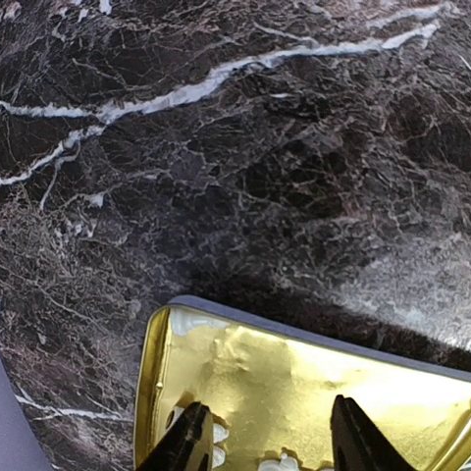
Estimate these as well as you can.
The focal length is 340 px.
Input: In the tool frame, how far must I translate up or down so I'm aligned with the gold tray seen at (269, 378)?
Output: down 3.3 cm
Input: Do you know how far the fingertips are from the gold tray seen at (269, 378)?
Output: 5.6 cm
